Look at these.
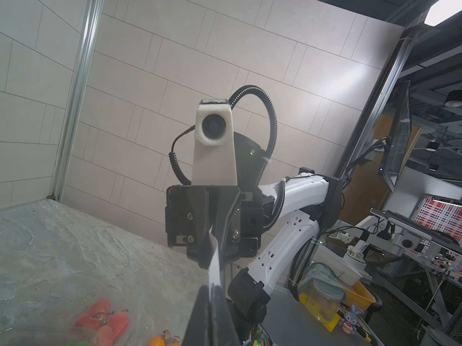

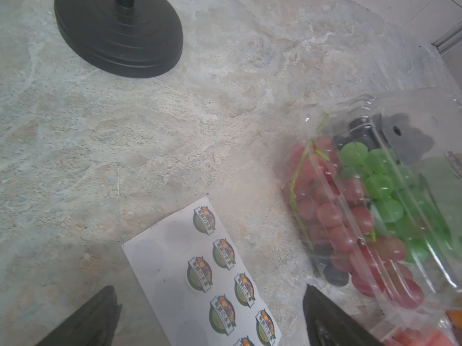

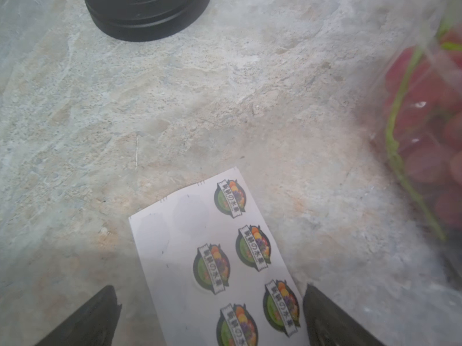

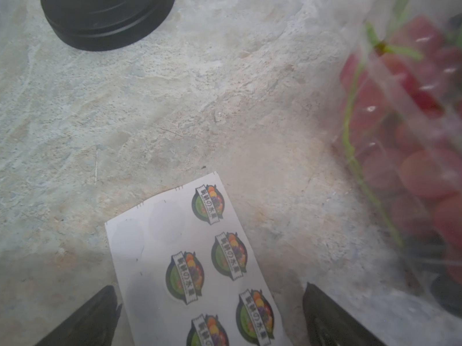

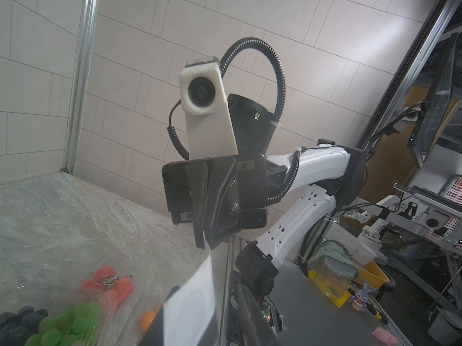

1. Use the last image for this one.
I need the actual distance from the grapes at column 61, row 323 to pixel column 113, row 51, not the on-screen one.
73 cm.
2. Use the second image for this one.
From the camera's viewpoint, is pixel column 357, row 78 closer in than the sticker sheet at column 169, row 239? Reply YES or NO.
NO.
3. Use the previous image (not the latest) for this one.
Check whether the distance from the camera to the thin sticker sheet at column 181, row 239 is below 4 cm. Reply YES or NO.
NO.
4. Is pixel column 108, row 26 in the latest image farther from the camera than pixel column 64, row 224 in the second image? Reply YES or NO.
YES.
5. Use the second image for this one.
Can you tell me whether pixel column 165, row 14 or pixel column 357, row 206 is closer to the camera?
Pixel column 357, row 206.
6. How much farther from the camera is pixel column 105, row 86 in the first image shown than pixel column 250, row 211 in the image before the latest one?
55 cm.
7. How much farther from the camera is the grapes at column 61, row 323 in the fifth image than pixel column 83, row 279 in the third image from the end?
12 cm.
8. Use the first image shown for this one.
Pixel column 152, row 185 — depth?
71 cm.
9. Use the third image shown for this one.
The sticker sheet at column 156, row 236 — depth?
11 cm.
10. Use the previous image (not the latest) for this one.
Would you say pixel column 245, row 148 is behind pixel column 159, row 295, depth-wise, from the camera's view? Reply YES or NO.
YES.
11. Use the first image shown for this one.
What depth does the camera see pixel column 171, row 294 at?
48 cm.
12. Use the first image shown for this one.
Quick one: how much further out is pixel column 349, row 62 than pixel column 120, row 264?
18 cm.
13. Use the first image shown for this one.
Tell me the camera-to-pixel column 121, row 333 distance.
33 cm.
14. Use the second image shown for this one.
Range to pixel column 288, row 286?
16 cm.
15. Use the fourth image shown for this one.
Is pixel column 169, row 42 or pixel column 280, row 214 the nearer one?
Pixel column 280, row 214.
